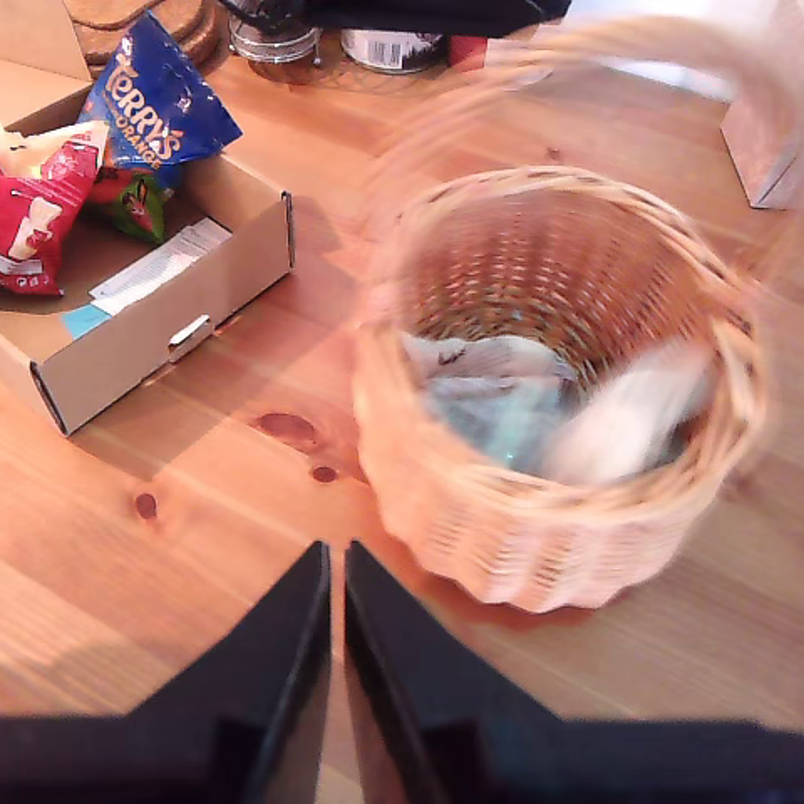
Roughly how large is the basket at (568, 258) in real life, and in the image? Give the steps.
True span ≈ 22.7 cm
Edges: (484, 599), (602, 179)
Apparent span = √((602 - 484)² + (599 - 179)²) = 436 px
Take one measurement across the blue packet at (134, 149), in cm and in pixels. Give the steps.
True span ≈ 11.5 cm
Edges: (94, 205), (195, 67)
Apparent span = √((195 - 94)² + (205 - 67)²) = 171 px
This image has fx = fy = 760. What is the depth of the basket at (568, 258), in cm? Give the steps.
Depth = focal length · true span / apparent span = 760 · 22.7 / 436 = 39.6 cm
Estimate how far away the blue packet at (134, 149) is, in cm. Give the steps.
Depth = focal length · true span / apparent span = 760 · 11.5 / 171 = 51.1 cm
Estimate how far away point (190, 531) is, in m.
0.42
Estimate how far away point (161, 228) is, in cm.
55.0
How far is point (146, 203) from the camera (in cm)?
53.2
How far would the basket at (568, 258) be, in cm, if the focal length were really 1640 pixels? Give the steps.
Depth = focal length · true span / apparent span = 1640 · 22.7 / 436 = 85.4 cm
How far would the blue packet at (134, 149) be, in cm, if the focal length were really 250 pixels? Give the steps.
Depth = focal length · true span / apparent span = 250 · 11.5 / 171 = 16.8 cm
